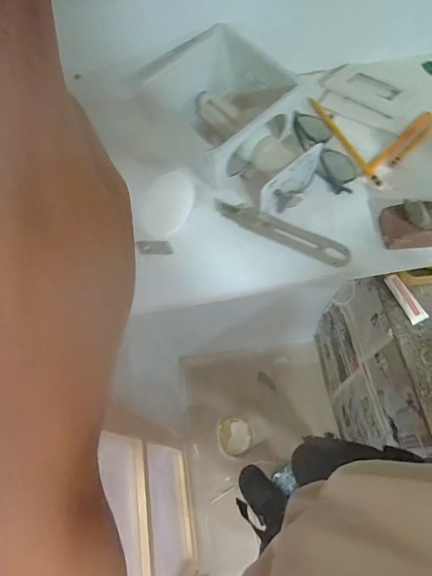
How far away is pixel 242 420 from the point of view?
1.715 m

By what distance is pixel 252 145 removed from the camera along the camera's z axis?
18.12 inches

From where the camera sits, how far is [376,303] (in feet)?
3.941

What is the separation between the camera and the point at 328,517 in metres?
0.408

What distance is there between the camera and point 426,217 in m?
0.423

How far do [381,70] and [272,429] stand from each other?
173.5 centimetres

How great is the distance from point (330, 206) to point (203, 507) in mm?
1731

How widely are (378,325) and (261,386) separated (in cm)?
95.2

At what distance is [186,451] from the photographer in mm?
1808

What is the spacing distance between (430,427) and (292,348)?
1.060 m

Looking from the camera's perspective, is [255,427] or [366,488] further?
[255,427]

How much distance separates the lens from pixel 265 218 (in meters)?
0.477

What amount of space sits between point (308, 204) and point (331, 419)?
1702 mm

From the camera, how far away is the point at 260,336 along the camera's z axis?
80.16 inches

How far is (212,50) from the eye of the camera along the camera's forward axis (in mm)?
493

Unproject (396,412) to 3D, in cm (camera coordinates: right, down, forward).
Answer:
(55.5, 38.3, 119.7)

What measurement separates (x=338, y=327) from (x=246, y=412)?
726mm

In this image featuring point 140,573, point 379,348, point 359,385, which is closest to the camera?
point 140,573

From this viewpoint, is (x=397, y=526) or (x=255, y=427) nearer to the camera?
(x=397, y=526)

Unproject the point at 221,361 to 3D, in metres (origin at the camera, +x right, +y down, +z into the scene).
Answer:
(0.029, 0.385, 2.037)

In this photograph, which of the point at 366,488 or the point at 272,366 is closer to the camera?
the point at 366,488

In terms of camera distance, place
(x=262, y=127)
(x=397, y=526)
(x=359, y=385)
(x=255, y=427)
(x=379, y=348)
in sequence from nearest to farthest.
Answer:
(x=397, y=526) → (x=262, y=127) → (x=379, y=348) → (x=359, y=385) → (x=255, y=427)

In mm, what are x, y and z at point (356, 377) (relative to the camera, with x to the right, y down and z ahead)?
(536, 341, 1478)
